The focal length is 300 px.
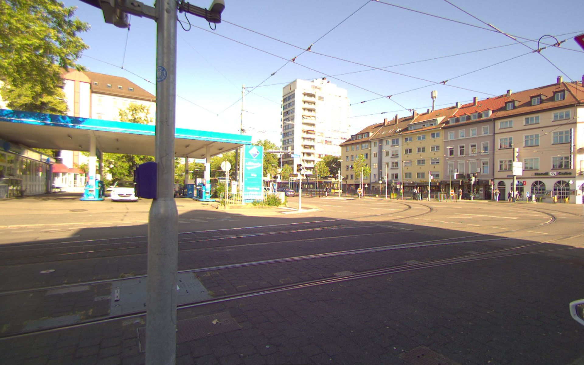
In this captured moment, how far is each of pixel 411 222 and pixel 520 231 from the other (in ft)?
10.9

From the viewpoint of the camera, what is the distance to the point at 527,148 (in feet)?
164

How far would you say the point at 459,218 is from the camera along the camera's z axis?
1332cm

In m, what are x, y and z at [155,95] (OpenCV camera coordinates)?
(-0.73, -0.45, 1.57)

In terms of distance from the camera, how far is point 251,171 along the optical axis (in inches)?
784

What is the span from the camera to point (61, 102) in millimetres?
44462

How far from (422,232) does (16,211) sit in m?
17.2

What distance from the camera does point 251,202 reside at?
61.8 feet

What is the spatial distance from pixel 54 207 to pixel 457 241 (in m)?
18.1

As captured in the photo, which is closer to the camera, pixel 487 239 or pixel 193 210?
pixel 487 239

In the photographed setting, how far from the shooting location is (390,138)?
7563cm

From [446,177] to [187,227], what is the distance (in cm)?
6243

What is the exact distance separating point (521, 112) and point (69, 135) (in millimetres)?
62984

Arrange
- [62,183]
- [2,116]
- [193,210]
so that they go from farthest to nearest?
[62,183]
[2,116]
[193,210]

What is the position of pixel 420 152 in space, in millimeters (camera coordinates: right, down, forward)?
(28660, -7045, 67891)

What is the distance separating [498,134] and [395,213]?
169 feet

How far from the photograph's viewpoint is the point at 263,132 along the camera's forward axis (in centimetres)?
3339

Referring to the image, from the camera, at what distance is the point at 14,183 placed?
827 inches

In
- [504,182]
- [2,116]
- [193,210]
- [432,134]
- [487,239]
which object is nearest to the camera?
[487,239]

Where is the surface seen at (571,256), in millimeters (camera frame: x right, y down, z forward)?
(5747, 1427, 6213)

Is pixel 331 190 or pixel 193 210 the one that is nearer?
pixel 193 210

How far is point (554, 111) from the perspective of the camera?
47171mm

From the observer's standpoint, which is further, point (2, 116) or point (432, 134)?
point (432, 134)
